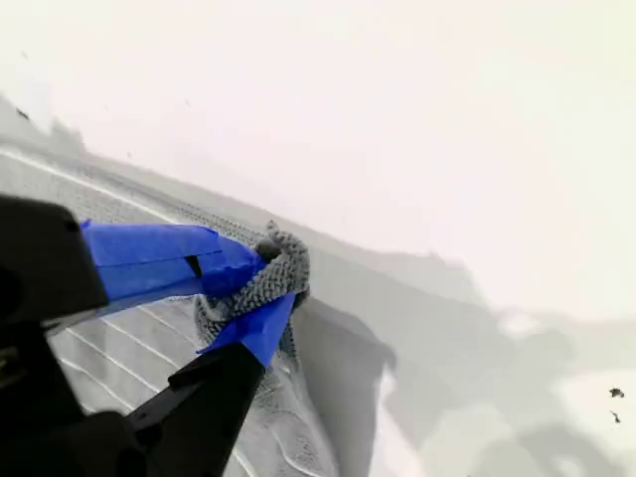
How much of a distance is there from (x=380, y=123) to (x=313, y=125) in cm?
2.7

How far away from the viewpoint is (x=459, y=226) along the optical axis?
5.93 inches

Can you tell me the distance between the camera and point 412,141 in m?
0.151

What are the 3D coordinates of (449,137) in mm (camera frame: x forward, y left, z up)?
(145, -41, 32)

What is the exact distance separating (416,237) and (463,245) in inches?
0.63

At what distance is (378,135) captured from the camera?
0.512 feet

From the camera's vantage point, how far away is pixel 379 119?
15.5cm

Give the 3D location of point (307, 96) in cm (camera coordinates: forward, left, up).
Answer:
(16.6, 0.5, 5.2)

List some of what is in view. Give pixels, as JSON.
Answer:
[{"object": "striped cloth", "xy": [129, 343]}]

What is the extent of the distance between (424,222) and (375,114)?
0.134 ft

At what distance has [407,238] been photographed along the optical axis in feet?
0.527

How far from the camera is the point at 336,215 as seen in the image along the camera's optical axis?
0.172 metres

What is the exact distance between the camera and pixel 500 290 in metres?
0.150

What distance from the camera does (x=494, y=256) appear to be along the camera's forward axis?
148 millimetres

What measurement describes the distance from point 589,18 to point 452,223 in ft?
0.224
